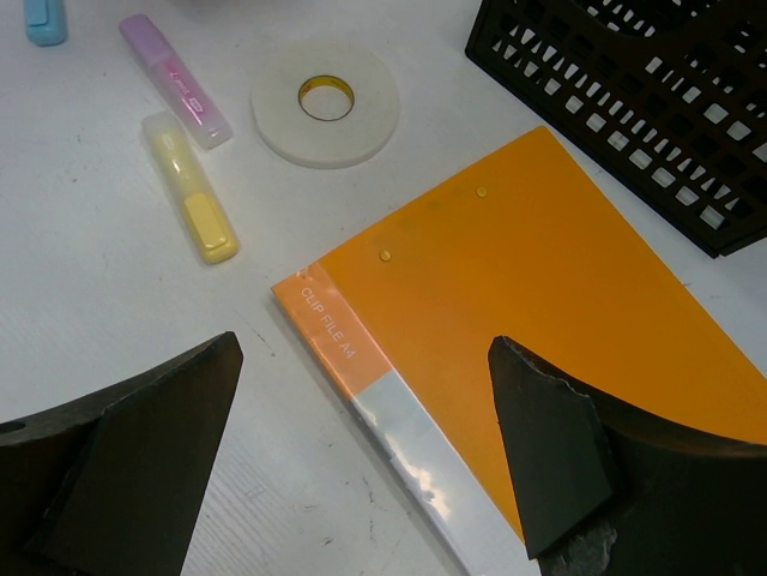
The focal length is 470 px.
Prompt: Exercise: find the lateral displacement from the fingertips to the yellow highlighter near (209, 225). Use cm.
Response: left 10.8

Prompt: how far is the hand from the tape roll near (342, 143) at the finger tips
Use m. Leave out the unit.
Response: 0.230

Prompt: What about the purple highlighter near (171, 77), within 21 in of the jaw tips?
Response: Yes.

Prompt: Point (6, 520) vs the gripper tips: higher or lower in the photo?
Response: Lower.

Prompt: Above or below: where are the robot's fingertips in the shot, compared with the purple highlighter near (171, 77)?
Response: Below.

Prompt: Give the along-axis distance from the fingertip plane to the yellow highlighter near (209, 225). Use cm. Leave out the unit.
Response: 14.4

